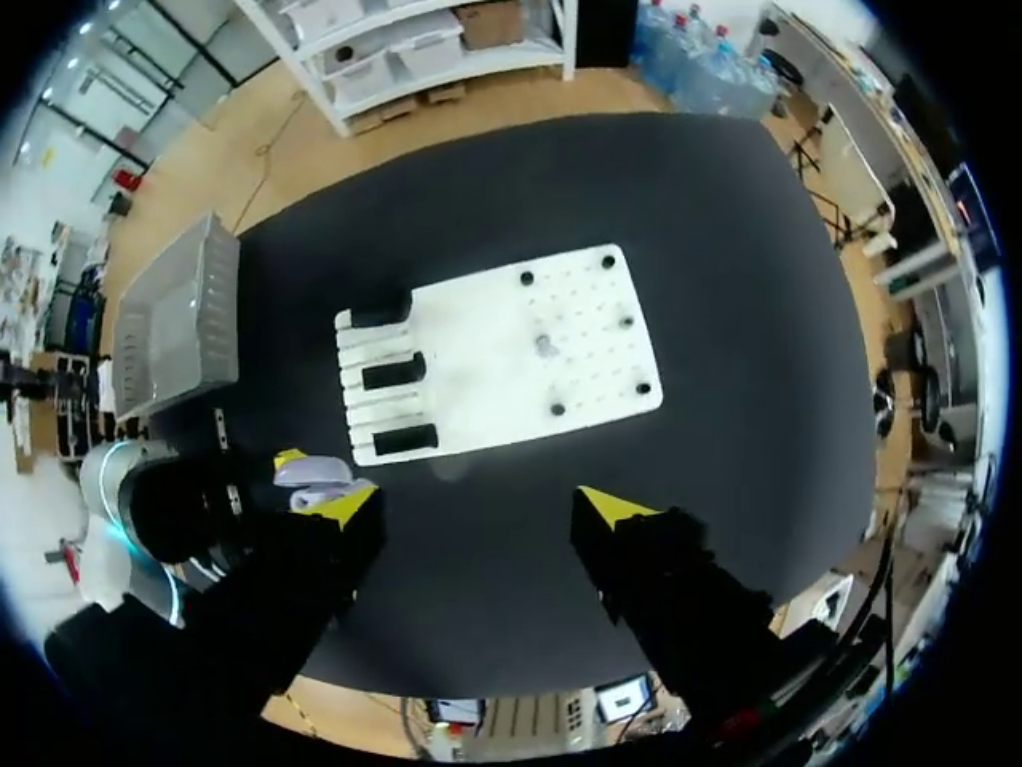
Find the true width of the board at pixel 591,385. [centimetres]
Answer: 15.8
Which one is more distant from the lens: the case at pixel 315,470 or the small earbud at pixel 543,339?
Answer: small earbud
